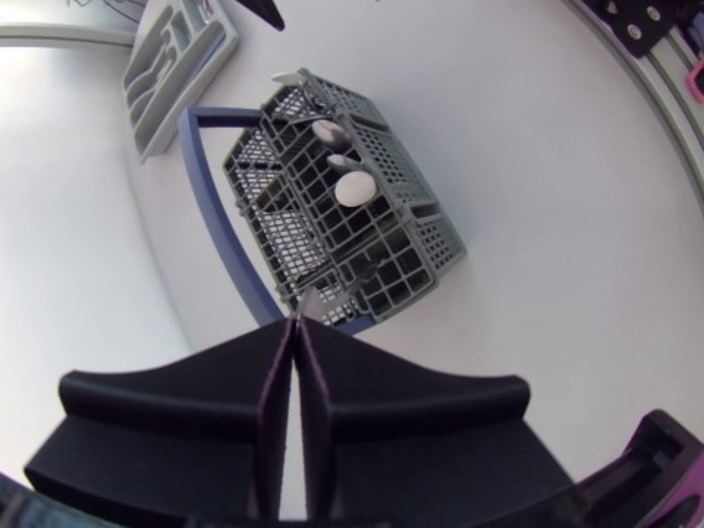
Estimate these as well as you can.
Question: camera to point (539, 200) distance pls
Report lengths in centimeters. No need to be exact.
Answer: 29cm

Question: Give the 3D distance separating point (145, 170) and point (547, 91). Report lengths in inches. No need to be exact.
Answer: 32in

